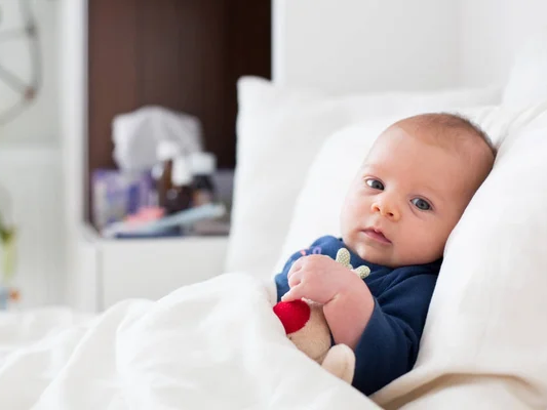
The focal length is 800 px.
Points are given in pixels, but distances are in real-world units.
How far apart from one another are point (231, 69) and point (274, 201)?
51.7 inches

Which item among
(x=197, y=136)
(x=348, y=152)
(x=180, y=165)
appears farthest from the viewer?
(x=197, y=136)

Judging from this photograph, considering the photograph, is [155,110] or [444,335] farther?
[155,110]

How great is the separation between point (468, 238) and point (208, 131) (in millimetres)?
2083

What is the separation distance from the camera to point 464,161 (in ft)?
2.92

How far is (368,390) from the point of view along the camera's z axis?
0.79 metres

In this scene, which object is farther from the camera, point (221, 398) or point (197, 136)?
point (197, 136)

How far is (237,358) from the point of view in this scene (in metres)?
0.73

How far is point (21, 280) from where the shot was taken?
292 cm

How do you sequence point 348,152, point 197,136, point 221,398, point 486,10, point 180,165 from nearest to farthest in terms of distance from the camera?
1. point 221,398
2. point 348,152
3. point 486,10
4. point 180,165
5. point 197,136

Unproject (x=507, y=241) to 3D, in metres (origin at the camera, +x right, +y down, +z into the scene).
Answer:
(0.21, 0.03, 0.73)

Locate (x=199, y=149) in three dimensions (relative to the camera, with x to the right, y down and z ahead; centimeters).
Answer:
(-24, -18, 263)

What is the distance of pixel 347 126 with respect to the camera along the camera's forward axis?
1.44 meters

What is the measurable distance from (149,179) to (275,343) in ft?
5.75

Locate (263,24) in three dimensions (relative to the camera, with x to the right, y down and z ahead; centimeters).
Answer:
(-4, -64, 281)

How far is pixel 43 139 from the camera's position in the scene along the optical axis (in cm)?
295

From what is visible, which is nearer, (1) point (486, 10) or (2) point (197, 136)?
(1) point (486, 10)

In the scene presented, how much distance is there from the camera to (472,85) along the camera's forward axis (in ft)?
6.19

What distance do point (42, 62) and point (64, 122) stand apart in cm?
31

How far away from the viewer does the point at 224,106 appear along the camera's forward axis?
2797 mm

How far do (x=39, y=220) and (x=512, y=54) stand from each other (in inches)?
74.3

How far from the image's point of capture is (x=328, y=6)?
192 centimetres

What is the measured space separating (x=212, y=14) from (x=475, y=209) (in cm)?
212
